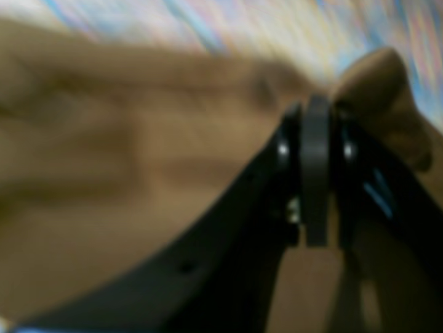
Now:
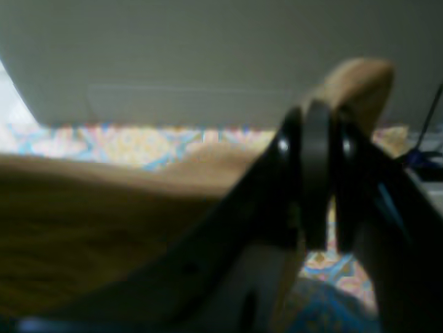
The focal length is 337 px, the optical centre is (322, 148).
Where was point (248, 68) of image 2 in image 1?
out of view
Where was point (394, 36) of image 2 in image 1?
out of view
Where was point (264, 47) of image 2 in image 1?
out of view
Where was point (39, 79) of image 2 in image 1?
out of view
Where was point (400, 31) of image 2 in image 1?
out of view
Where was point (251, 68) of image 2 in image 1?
out of view
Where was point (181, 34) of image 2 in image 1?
out of view
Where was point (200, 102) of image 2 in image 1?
out of view
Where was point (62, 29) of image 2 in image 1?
out of view
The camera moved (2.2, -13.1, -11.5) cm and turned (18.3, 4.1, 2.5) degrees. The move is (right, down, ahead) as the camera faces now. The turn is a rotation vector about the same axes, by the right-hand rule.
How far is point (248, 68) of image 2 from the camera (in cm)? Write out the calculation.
Match in image 1: out of view, so can't triangulate
Estimated depth: about 49.3 cm
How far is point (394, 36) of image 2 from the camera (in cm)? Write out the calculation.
Match in image 1: out of view, so can't triangulate
Estimated depth: about 47.4 cm
